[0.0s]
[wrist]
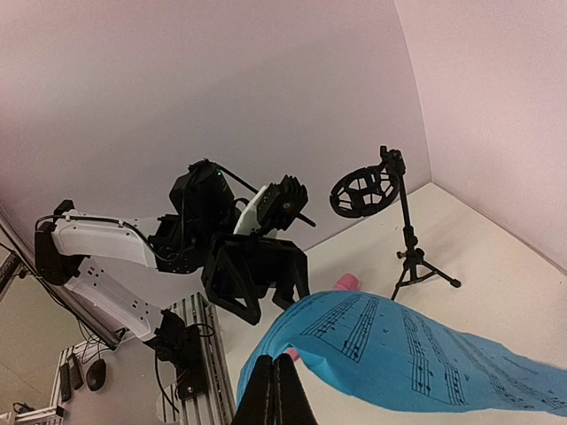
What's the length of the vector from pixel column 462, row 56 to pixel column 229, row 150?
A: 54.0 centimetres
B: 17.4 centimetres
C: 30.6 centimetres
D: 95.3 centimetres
A
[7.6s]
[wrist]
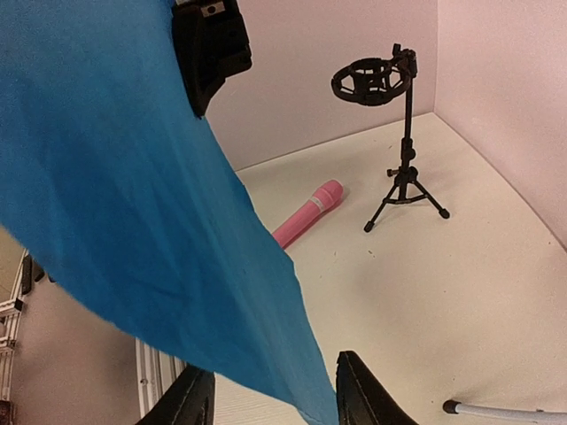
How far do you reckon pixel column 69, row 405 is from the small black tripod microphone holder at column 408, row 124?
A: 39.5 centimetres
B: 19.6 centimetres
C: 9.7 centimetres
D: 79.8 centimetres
D
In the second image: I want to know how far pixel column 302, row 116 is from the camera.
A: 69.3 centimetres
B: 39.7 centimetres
A
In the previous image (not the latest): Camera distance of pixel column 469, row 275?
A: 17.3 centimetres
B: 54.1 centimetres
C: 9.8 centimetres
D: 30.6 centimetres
B
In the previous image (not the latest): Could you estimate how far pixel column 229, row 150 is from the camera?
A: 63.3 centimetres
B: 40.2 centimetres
A
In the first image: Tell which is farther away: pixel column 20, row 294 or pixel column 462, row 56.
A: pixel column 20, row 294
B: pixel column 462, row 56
A
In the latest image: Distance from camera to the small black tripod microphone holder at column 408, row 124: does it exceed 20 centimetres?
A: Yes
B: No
A
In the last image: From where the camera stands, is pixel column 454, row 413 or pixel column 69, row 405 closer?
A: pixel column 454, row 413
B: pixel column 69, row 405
A
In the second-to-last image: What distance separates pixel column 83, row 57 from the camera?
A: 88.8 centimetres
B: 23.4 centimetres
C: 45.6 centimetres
C
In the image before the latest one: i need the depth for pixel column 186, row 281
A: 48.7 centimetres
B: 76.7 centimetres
B
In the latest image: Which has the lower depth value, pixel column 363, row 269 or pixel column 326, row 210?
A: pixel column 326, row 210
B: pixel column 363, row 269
B
